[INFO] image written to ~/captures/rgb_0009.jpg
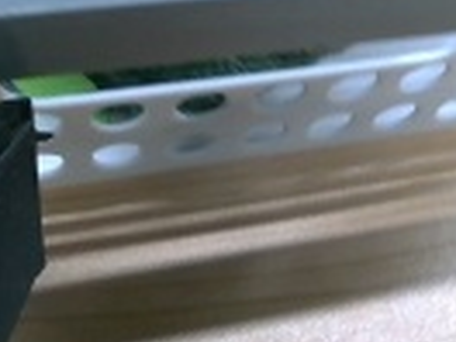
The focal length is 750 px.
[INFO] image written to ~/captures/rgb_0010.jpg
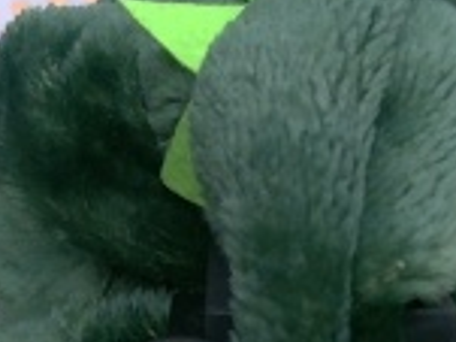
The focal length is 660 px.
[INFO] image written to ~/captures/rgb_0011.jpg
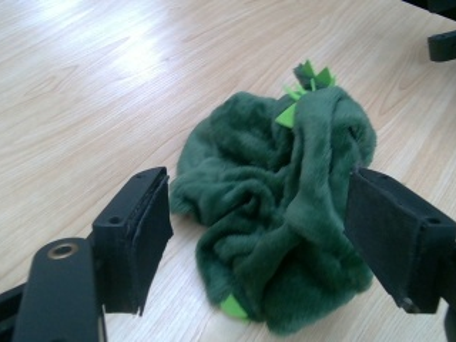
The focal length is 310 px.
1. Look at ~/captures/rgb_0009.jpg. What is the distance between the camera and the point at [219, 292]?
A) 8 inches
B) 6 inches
B
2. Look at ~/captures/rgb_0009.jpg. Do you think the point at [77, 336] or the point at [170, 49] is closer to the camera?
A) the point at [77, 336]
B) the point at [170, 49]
B
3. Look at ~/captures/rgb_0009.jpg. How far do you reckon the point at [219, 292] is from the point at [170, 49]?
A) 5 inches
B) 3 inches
B
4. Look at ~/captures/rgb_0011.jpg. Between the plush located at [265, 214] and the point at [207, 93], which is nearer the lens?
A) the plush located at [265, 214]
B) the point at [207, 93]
A
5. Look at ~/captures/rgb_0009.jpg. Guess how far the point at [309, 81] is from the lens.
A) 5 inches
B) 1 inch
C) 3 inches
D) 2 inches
A
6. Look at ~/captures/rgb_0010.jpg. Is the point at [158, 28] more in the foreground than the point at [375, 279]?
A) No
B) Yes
A
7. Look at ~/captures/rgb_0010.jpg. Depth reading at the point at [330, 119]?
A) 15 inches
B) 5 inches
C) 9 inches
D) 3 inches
D
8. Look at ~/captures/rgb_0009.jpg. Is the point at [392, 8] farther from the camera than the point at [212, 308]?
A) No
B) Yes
A
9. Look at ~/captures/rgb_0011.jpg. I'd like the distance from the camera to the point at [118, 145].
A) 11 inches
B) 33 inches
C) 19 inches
A
